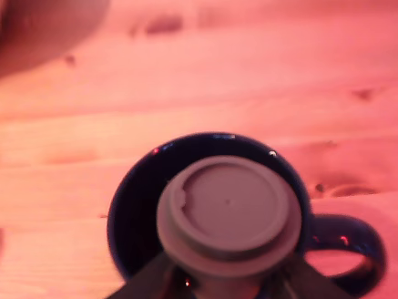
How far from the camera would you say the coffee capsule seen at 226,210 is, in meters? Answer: 0.097 meters.
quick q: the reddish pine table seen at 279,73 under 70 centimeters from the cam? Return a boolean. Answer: True
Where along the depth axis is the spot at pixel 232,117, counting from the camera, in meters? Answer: 0.324 meters.
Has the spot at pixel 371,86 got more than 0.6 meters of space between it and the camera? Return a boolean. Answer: False
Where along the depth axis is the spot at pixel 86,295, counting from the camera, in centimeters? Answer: 24.9 centimeters.
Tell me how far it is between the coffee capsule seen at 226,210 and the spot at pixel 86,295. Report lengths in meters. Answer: 0.185 meters.
